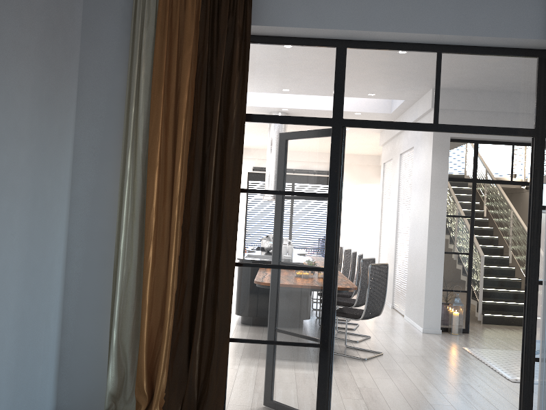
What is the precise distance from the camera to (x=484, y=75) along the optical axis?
13.9 ft

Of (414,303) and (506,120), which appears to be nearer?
(506,120)

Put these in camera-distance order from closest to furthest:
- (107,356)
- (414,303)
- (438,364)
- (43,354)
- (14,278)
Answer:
1. (14,278)
2. (43,354)
3. (107,356)
4. (438,364)
5. (414,303)

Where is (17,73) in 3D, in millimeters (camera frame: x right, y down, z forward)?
(-1326, -681, 3128)

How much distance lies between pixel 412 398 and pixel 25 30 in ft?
13.2

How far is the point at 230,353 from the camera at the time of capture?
4.20 meters

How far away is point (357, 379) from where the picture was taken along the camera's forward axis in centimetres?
561

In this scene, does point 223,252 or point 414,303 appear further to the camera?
point 414,303

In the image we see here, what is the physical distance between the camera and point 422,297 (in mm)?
8475

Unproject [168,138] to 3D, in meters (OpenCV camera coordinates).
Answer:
(-0.68, -0.43, 3.94)

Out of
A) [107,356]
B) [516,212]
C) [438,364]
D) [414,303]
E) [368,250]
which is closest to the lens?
[107,356]

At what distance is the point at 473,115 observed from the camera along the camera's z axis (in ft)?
13.8

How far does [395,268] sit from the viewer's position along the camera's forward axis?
1066cm

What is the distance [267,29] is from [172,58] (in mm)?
675

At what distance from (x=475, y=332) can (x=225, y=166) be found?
20.0 feet

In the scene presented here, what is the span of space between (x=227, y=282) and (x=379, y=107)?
1608 millimetres

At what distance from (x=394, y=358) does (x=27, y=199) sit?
180 inches

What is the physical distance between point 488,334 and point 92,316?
20.4ft

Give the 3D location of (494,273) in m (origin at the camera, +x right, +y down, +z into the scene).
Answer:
(3.87, 1.20, 10.65)

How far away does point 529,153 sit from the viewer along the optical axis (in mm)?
8560

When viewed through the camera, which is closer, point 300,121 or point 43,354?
point 43,354

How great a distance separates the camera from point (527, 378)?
4.16 meters

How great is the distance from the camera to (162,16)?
400cm
